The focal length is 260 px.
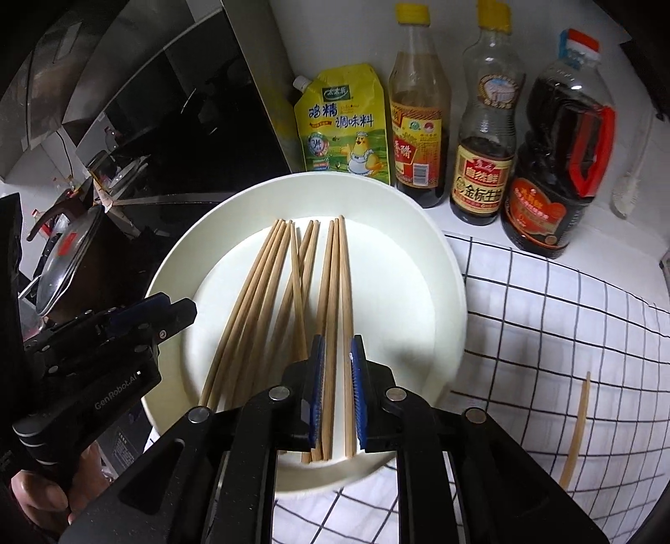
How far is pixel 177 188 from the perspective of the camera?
453 millimetres

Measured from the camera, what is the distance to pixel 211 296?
0.878 ft

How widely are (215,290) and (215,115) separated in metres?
0.236

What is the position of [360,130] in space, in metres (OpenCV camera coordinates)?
(0.031, -0.197, 0.284)

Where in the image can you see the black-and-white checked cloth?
(565, 314)

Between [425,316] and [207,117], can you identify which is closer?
[425,316]

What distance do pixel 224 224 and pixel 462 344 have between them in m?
0.269

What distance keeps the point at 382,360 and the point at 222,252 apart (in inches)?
8.78

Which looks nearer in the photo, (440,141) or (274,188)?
(440,141)

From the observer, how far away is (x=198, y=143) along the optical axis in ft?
1.048

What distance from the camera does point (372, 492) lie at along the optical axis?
160mm

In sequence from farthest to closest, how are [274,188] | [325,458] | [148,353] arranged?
1. [274,188]
2. [325,458]
3. [148,353]

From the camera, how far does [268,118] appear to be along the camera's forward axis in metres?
0.253

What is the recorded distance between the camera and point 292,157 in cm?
31.9

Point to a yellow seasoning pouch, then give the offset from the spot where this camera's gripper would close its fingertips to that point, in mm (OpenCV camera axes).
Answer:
(341, 125), offset (6, -247, 162)

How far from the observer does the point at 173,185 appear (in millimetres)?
450

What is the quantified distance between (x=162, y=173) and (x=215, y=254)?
34.1cm

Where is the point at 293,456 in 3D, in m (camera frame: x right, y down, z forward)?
(-0.034, 0.133, 0.167)

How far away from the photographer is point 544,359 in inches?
7.07
